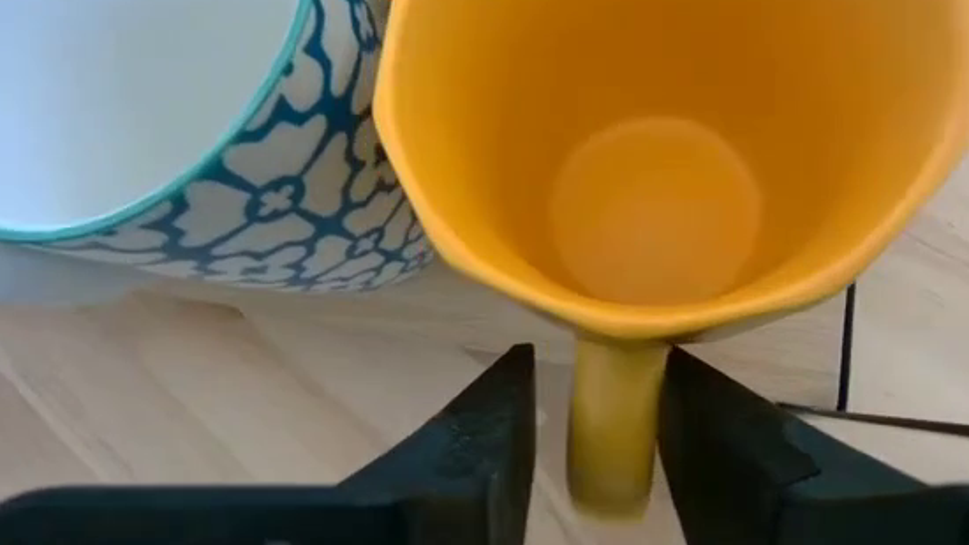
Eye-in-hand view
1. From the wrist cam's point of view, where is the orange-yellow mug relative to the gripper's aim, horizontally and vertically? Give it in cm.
Just 1.9 centimeters right and 4.1 centimeters up.
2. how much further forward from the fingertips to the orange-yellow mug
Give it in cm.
4.2 centimeters more.
